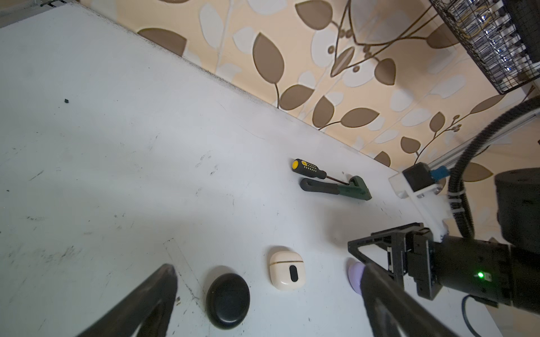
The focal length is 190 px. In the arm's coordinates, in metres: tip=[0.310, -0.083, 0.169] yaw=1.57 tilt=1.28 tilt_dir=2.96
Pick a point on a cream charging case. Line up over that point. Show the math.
Cream charging case: at (287, 270)
Where the gripper would land: (189, 321)
Gap right in the picture ≈ 0.108 m
Gap up in the picture ≈ 0.053 m
Picture right, in the arm's axes = (cos(yaw), sin(yaw)) = (cos(1.57), sin(1.57)) = (0.001, 1.000)
Picture up, in the arm's axes = (-sin(yaw), cos(yaw)) = (-1.000, 0.001)
Move = gap right × picture right + gap up × picture up = 0.108 × (0.001, 1.000) + 0.053 × (-1.000, 0.001) = (-0.053, 0.108) m
New position = tip + move = (0.310, -0.083) + (-0.053, 0.108) = (0.257, 0.025) m
Distance to move = √((-0.053)² + 0.108²) = 0.120 m
Lined up already (within 0.02 m)? 0.120 ≥ 0.02, so no
